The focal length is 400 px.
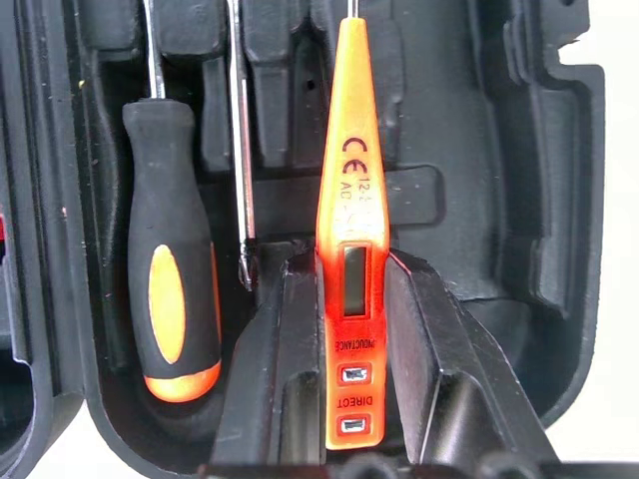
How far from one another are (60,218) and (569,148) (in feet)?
0.447

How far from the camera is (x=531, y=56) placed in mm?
108

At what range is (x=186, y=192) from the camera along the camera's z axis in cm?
10.6

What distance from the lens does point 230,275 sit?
116 millimetres

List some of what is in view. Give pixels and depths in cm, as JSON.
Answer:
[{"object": "small all-orange screwdriver", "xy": [350, 215], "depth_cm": 11.8}, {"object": "black-orange screwdriver", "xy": [173, 289], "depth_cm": 10.1}]

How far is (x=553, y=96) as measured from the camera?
0.359ft

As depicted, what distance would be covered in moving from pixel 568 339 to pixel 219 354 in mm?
99

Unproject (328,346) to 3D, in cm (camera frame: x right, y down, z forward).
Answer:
(0.3, 2.9, 10.8)

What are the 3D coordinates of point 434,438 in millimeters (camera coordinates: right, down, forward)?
(20, 34, 68)

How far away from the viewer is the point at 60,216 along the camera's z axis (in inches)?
3.82

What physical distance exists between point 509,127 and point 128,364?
0.130 metres

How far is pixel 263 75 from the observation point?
107 mm

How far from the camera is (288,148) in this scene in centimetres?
10.8

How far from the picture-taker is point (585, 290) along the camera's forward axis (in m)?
0.109

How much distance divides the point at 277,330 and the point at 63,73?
0.081 meters
